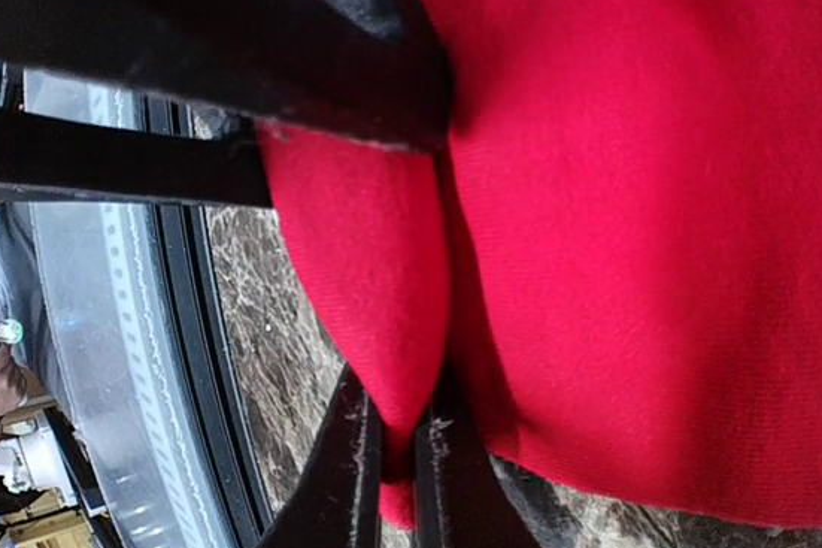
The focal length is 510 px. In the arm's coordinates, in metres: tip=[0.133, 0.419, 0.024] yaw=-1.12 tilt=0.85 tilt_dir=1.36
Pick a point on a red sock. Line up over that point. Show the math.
Red sock: at (678, 217)
Going straight down, the gripper lands at: (430, 368)
Error right in the picture: about 0.039 m
Error up in the picture: about 0.031 m
Picture right, in the arm's axes = (cos(yaw), sin(yaw)) = (cos(-1.12), sin(-1.12)) = (0.436, -0.900)
Picture up, in the arm's axes = (-sin(yaw), cos(yaw)) = (0.900, 0.436)
Move = error right * picture right + error up * picture up = 0.039 * (0.436, -0.900) + 0.031 * (0.900, 0.436) = (0.045, -0.022) m
New position = tip + move = (0.133, 0.419) + (0.045, -0.022) = (0.178, 0.397) m
Length of the move = sqrt(0.045^2 + (-0.022)^2) = 0.050 m
Lined up before moving (within 0.02 m)? 0.050 >= 0.02, so no
